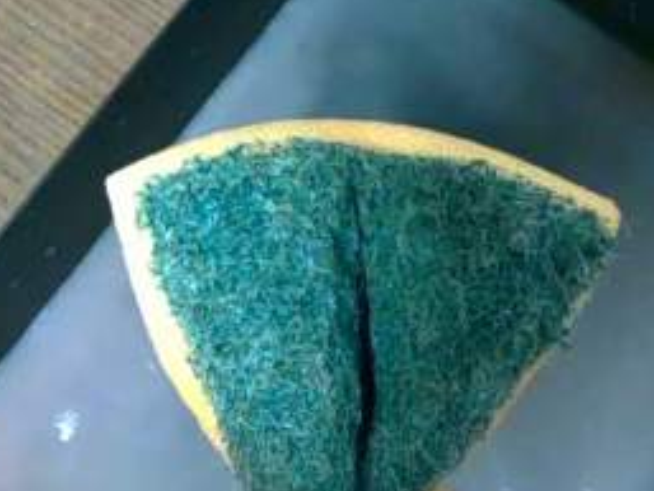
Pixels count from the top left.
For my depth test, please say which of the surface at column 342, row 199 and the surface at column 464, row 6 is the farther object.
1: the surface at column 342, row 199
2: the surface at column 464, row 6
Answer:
2
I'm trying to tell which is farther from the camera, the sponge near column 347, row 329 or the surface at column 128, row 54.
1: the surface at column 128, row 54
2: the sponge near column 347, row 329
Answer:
1
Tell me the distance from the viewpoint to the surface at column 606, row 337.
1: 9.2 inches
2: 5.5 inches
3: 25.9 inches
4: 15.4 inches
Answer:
1
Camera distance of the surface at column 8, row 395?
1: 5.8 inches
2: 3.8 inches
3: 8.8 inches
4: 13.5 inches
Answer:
3
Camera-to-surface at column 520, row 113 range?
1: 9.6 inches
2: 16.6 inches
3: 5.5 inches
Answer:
1
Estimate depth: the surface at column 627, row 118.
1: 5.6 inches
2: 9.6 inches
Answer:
2
